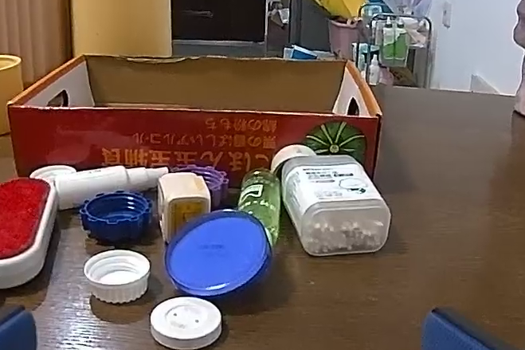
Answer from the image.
> narrower than 1.4 inches, the dark blue cap at x=218, y=252?
No
> If I'm looking through this camera, how far away is the small white cap at x=187, y=324 (inches)? Roughly is fine.
13
> Is the red box nearer the camera than the dark blue cap at x=218, y=252, or is it the reverse?
dark blue cap
> Depth of the green bottle from the viewer (inches)? Roughly is fine.
17
